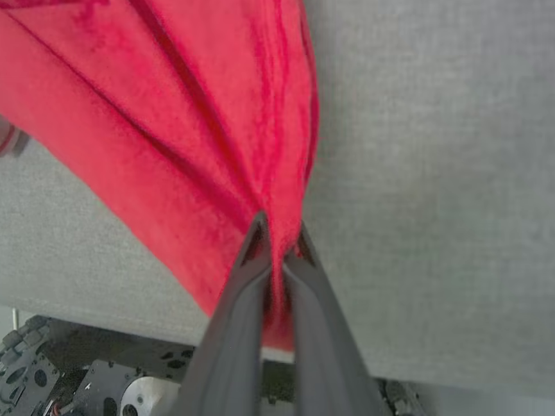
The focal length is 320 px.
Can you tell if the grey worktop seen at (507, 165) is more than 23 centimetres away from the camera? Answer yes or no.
no
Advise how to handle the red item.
Pinch a fold of it firmly and lift slowly so that it doesn't slip or snag.
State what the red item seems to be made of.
Soft fabric
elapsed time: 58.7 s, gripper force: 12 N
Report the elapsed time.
The elapsed time is 58.7 s.
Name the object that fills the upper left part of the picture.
It is a piece of bright red cloth.
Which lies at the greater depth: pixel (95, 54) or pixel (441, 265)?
pixel (95, 54)
